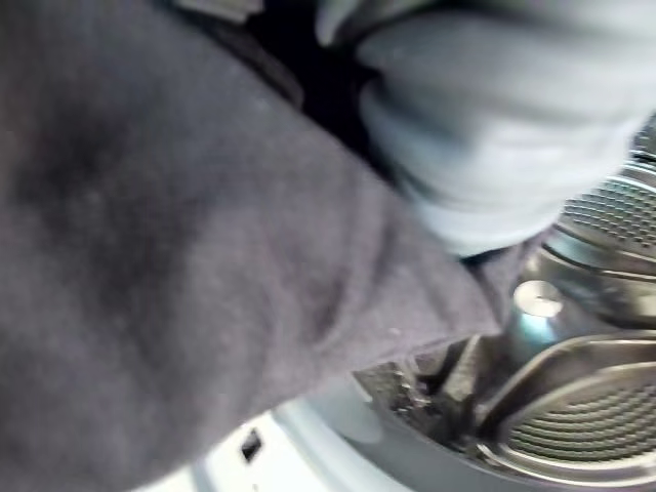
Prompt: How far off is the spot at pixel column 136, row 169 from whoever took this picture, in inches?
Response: roughly 2in

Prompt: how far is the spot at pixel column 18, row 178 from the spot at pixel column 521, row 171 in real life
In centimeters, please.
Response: roughly 8cm

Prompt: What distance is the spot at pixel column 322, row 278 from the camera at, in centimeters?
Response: roughly 6cm

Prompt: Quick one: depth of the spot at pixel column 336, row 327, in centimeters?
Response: roughly 6cm

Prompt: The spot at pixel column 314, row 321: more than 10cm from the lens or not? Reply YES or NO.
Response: NO

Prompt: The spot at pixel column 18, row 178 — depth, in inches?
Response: roughly 2in

